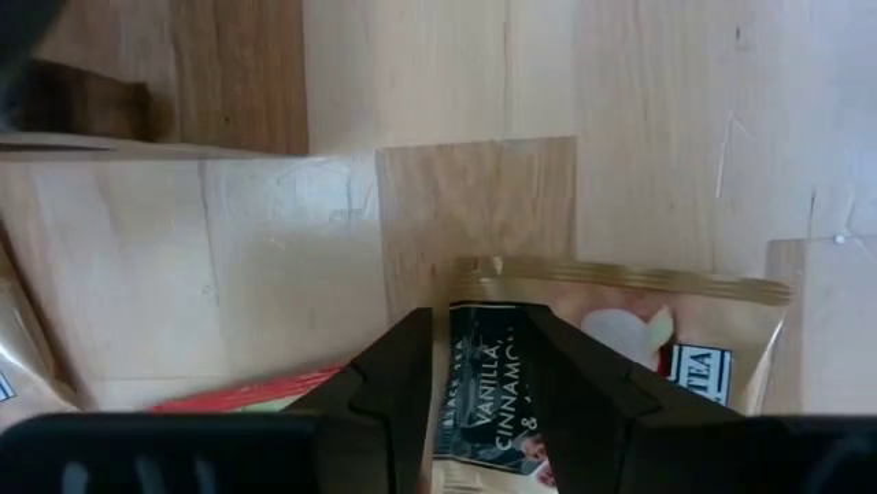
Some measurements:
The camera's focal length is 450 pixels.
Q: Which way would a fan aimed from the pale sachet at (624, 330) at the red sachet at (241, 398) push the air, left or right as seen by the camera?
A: left
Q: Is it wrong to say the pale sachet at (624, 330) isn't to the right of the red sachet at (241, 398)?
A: yes
